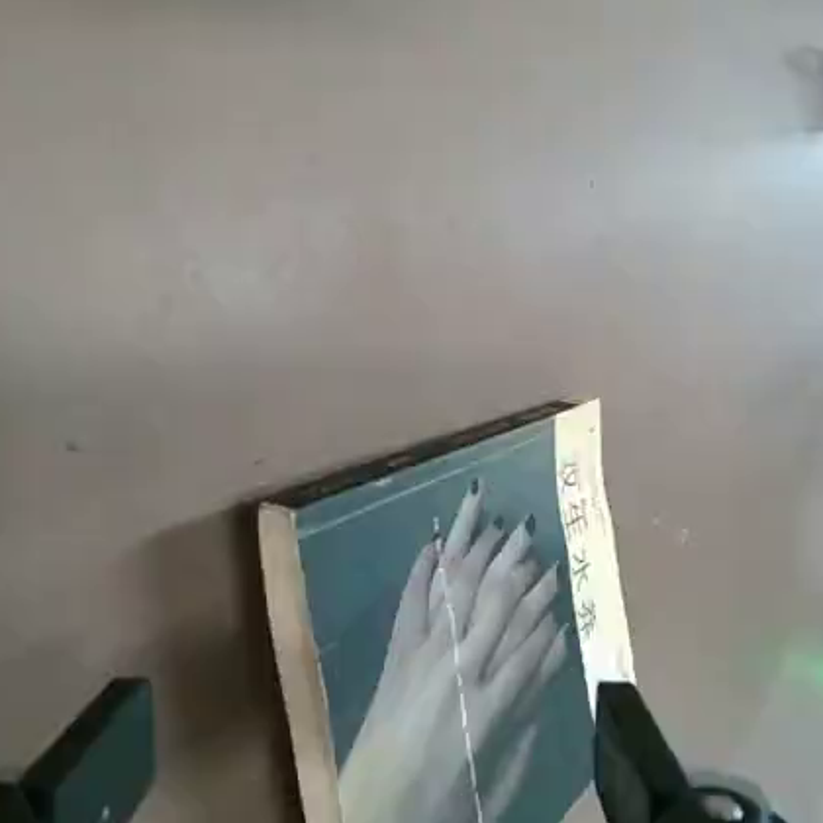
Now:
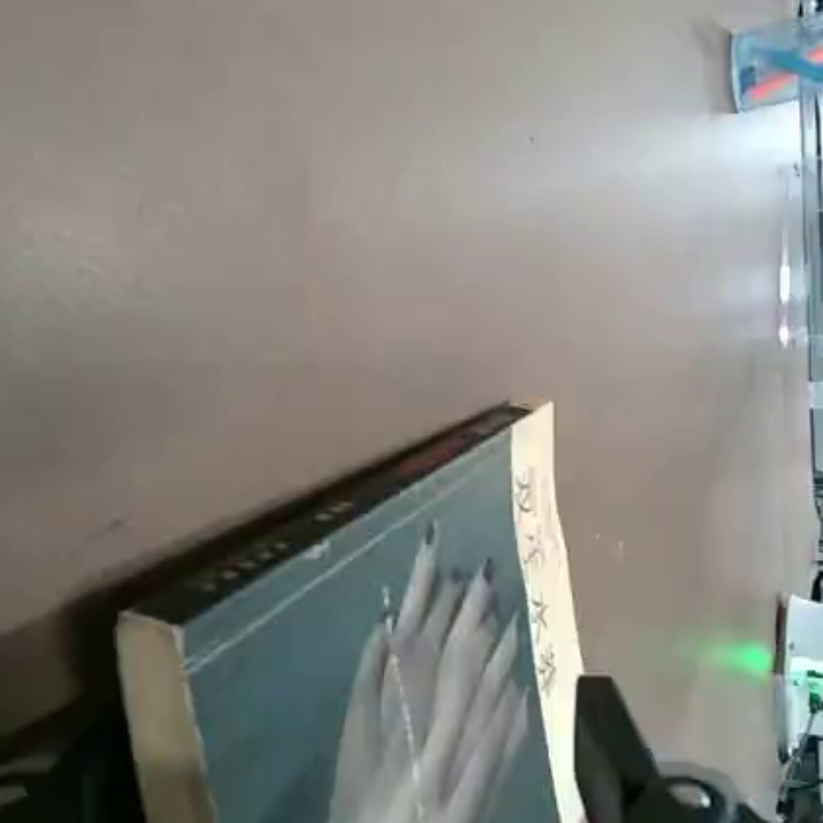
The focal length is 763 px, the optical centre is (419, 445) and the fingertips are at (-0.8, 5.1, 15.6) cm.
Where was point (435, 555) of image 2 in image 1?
[480, 503]
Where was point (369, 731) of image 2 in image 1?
[419, 612]
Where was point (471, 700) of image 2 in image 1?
[509, 617]
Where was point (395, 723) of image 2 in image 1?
[440, 613]
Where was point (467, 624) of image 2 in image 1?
[507, 560]
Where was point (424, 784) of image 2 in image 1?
[464, 664]
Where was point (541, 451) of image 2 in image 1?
[588, 439]
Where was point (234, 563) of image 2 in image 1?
[328, 484]
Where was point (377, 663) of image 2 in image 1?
[428, 567]
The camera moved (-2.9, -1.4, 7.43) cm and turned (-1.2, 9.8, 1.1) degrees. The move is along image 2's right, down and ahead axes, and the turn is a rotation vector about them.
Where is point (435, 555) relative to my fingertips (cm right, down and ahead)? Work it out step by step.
Same point in image 1: (480, 503)
Lens distortion: small
Without the rotation = (480, 503) rotated by (1.2, -9.8, -1.1) degrees = (350, 487)
Shift in x = 350 − 435 = -85 px
Pixels from centre = 350 − 419 = -69 px
Depth = (focal length × move right − pixels from centre × move ahead) / shift = (763 × (-2.9) − (-69) × 7.43) / (-85) = (-2212.7 − (-512.67)) / (-85) = -1700.03 / (-85) = 20.0 cm
Right of the camera = (x − centre x) × depth / focal length = (435 − 419) × 20.0 / 763 = 0.4 cm
Down from the camera = (y − centre y) × depth / focal length = (555 − 445) × 20.0 / 763 = 2.9 cm
From the fingertips = (right, down, depth) − fingertips = (0.4, 2.9, 20.0) − (-0.8, 5.1, 15.6) = (1.2, -2.2, 4.4) cm
Would closing now pinch that exact spot? no
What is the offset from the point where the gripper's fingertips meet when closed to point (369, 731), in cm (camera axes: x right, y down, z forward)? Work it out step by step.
Same point in image 1: (419, 612)
Lens distortion: small
Without the rotation = (419, 612) rotated by (1.2, -9.8, -1.1) degrees = (291, 599)
Shift in y = 599 − 731 = -132 px
Pixels from centre = 599 − 445 = 154 px
Depth = (focal length × move down − pixels from centre × move ahead) / shift = (763 × (-1.4) − 154 × 7.43) / (-132) = (-1068.2 − 1144.22) / (-132) = -2212.42 / (-132) = 16.8 cm
Right of the camera = (x − centre x) × depth / focal length = (369 − 419) × 16.8 / 763 = -1.1 cm
Down from the camera = (y − centre y) × depth / focal length = (731 − 445) × 16.8 / 763 = 6.3 cm
From the fingertips = (right, down, depth) − fingertips = (-1.1, 6.3, 16.8) − (-0.8, 5.1, 15.6) = (-0.3, 1.2, 1.2) cm
Would closing now pinch that exact spot? maybe
